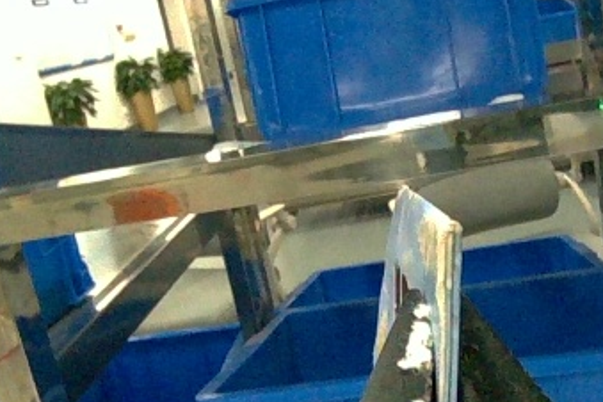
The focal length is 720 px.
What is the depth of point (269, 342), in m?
0.889
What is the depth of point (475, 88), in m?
0.796
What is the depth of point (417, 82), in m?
0.802
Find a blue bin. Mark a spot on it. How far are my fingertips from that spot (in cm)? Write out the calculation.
Where the fingertips would meet: pixel (434, 317), depth ≈ 10.0 cm
Blue bin: pixel (360, 48), depth ≈ 80.2 cm
Forward = object depth - fingertip depth = 80.2 - 10.0 = 70.2 cm
Right of the fingertips ≈ -2.2 cm
Down from the fingertips ≈ -14.0 cm
Total distance = √(forward² + right² + down²) = √(70.2² + (-2.2)² + (-14.0)²) = 71.6 cm
